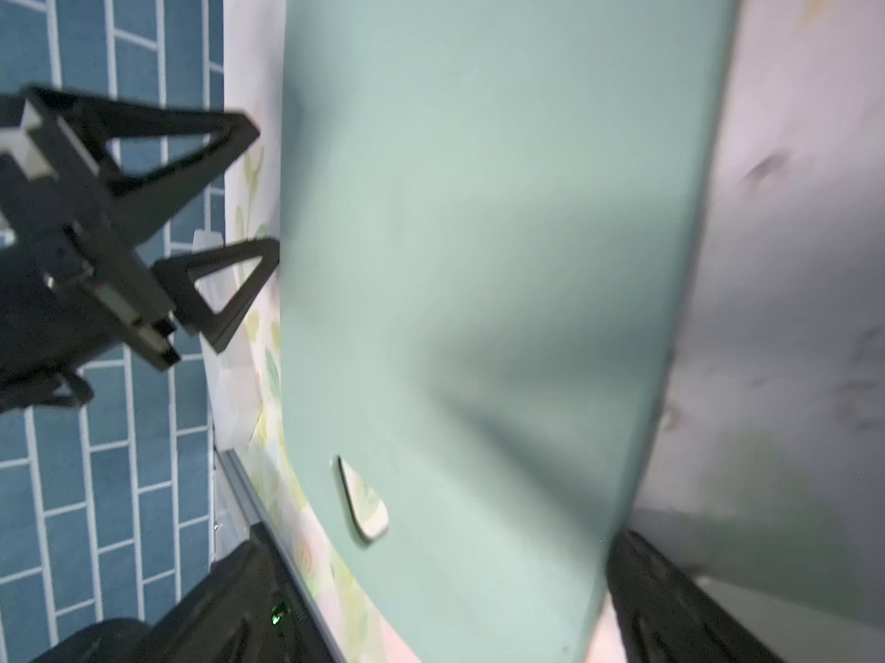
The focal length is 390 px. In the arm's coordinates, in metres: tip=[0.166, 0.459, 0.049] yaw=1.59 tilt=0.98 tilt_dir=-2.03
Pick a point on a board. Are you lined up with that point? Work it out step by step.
Board: pixel (498, 272)
Spot straight below the gripper: (512, 507)
Gap right in the image ≈ -0.007 m
Gap up in the image ≈ 0.064 m
Image right, in the arm's axes = (cos(yaw), sin(yaw)) = (cos(1.59), sin(1.59)) = (-0.019, 1.000)
Image up, in the arm's axes = (-sin(yaw), cos(yaw)) = (-1.000, -0.019)
Move = gap right × image right + gap up × image up = -0.007 × (-0.019, 1.000) + 0.064 × (-1.000, -0.019) = (-0.064, -0.008) m
New position = tip + move = (0.166, 0.459) + (-0.064, -0.008) = (0.102, 0.451) m
Length of the move = √((-0.064)² + (-0.008)²) = 0.064 m
Lined up (within 0.02 m)? 0.064 ≥ 0.02, so no
